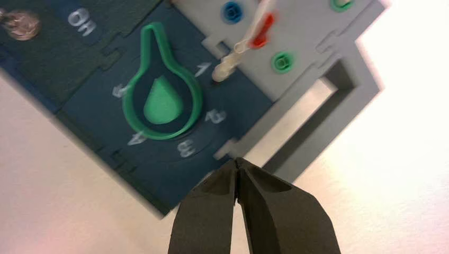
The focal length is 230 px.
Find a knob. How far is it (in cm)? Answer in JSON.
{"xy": [161, 103], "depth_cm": 13.9}
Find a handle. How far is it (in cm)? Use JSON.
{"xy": [297, 117], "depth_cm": 22.6}
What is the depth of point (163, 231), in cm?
23.1
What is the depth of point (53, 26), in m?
0.133
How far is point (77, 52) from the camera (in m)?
0.135
